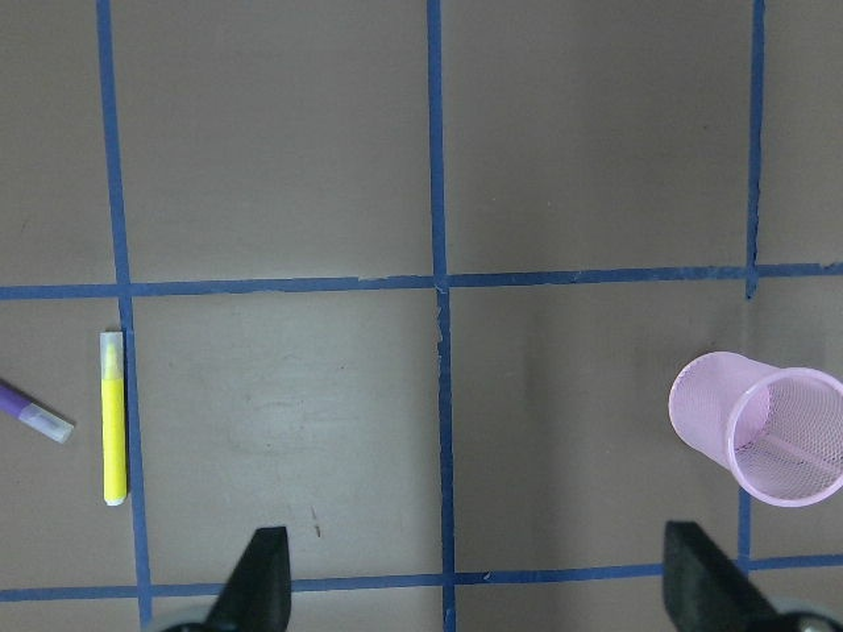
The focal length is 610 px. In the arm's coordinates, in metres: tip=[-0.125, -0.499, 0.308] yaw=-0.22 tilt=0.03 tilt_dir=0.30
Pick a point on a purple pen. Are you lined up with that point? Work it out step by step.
Purple pen: pixel (16, 402)
Where the gripper would land: (429, 356)
Offset right in the picture ≈ -0.314 m
Offset up in the picture ≈ -0.031 m
Picture right, in the arm's axes = (cos(yaw), sin(yaw)) = (cos(-0.22), sin(-0.22)) = (0.976, -0.218)
Picture up, in the arm's axes = (-sin(yaw), cos(yaw)) = (0.218, 0.976)
Move = offset right · picture right + offset up · picture up = -0.314 · (0.976, -0.218) + (-0.031) · (0.218, 0.976) = (-0.313, 0.038) m
New position = tip + move = (-0.125, -0.499) + (-0.313, 0.038) = (-0.438, -0.461) m
Distance to move = √((-0.313)² + 0.038²) = 0.315 m
Lined up (within 0.02 m)? 0.315 ≥ 0.02, so no
